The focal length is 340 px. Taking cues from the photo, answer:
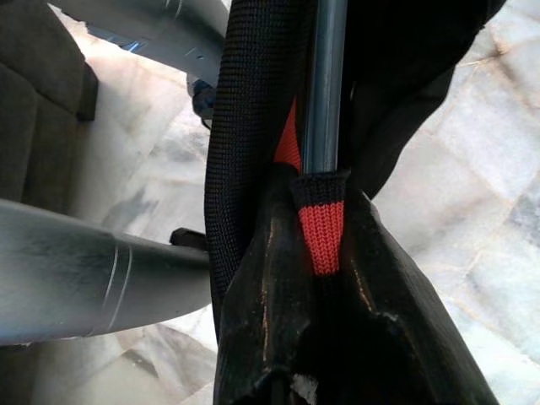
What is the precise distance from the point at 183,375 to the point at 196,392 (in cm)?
4.4

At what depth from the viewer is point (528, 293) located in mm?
646

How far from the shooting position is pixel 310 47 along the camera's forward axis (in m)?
0.080

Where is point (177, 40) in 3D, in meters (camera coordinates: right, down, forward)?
(-0.092, -0.154, 0.328)

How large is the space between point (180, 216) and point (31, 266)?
0.610m

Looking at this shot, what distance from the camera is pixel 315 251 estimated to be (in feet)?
0.209

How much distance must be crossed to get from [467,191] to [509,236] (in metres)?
0.117

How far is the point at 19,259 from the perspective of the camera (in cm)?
18.0

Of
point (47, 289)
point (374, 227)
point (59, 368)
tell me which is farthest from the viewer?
point (59, 368)

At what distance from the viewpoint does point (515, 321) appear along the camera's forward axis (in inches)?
25.26

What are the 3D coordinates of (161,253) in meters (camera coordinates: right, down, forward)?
(-0.097, 0.048, 0.296)

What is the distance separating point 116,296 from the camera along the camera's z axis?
0.244 m

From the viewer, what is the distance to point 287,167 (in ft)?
0.283

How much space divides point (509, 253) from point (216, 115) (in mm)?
764

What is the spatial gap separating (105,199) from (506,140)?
0.923m

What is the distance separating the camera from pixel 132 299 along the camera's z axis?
10.16 inches

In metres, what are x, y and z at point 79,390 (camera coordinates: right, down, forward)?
(-0.452, 0.451, 0.785)

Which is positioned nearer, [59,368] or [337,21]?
[337,21]

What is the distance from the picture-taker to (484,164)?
2.280ft

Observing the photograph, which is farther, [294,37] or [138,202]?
[138,202]

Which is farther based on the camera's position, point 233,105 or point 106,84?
point 106,84

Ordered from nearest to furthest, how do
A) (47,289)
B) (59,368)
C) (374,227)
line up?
(374,227) < (47,289) < (59,368)

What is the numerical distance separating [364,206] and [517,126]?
80.9 centimetres
